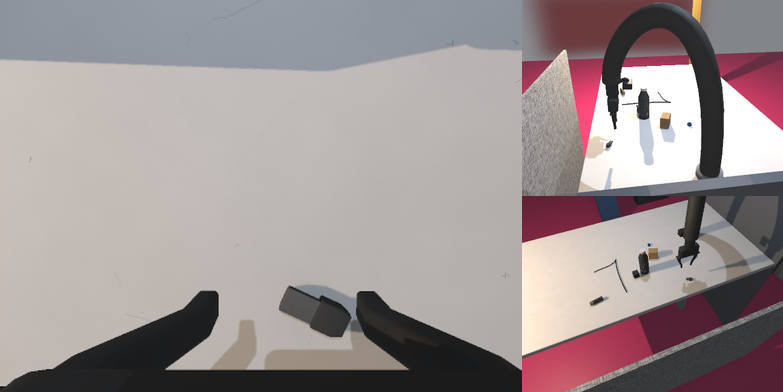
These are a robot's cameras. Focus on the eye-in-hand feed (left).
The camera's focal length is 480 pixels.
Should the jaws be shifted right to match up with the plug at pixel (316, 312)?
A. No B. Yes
B. Yes
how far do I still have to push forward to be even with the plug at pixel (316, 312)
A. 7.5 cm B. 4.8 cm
A. 7.5 cm
